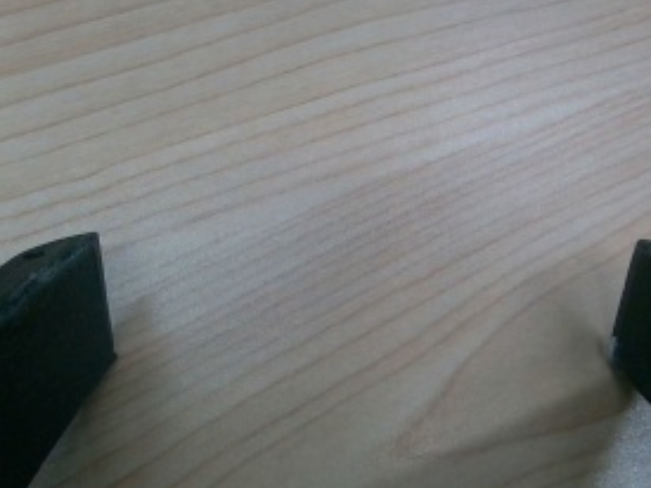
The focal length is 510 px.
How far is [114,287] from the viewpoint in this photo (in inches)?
3.89

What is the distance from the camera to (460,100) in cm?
12.0

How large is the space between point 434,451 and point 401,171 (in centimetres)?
5.6

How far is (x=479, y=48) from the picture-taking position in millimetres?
127

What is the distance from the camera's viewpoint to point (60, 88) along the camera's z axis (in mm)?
117

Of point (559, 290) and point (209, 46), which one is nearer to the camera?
point (559, 290)

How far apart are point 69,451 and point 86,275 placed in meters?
0.03

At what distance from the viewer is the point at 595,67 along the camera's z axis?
12.6 centimetres

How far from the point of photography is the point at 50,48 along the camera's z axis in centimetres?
12.2

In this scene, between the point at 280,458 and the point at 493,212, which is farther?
the point at 493,212

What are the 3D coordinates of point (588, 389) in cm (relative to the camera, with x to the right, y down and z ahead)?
(4.8, 2.7, 9.5)

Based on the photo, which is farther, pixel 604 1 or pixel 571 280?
pixel 604 1

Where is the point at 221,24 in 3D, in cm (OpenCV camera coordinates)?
(-2.6, -5.5, 12.7)

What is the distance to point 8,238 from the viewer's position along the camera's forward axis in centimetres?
10.2

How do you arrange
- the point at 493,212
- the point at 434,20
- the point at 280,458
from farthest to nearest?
the point at 434,20
the point at 493,212
the point at 280,458

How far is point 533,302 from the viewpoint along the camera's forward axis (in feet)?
0.33

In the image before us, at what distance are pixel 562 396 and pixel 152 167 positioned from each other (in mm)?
93

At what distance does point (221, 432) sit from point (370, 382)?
2.8 cm

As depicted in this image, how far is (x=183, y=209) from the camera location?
106 mm

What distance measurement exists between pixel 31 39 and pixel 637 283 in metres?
0.14

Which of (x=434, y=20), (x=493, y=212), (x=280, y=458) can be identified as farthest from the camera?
(x=434, y=20)

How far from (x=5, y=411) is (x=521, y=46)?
0.13m

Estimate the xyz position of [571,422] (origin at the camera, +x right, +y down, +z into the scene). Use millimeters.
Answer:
(44, 32, 93)
